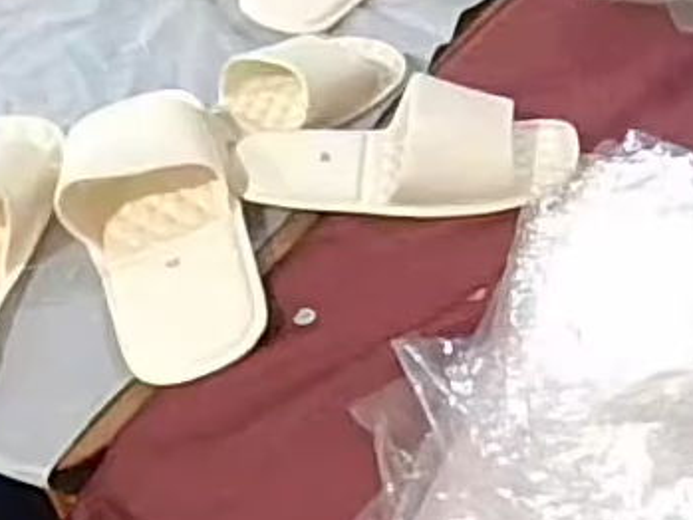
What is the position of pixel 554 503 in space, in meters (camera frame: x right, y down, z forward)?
(0.091, 0.107, 0.483)

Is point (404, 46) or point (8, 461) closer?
point (8, 461)

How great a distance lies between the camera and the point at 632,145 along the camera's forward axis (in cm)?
65.0

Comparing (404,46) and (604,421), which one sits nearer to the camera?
(604,421)

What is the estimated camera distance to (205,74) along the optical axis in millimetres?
927

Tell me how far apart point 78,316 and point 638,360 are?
0.359 metres

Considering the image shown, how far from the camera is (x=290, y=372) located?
2.177 ft

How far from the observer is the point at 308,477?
633 mm

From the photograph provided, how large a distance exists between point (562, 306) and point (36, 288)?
35.3 centimetres

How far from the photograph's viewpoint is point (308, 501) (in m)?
0.626

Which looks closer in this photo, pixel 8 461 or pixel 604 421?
pixel 604 421

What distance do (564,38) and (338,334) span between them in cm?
38.1

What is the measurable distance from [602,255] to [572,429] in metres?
0.125

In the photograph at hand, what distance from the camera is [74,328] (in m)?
0.705

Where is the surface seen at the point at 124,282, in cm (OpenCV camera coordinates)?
(-14.3, 1.5, 72.0)

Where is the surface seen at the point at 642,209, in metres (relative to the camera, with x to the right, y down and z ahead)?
(0.167, -0.029, 0.618)

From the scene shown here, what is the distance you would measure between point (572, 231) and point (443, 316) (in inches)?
3.96

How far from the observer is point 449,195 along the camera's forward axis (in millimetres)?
735

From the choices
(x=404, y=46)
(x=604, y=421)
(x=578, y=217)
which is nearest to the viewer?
(x=604, y=421)

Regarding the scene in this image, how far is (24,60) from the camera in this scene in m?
0.993

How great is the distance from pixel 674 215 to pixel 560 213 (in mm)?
63

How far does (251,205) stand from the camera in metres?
0.775

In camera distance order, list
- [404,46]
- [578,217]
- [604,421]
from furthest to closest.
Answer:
[404,46]
[578,217]
[604,421]
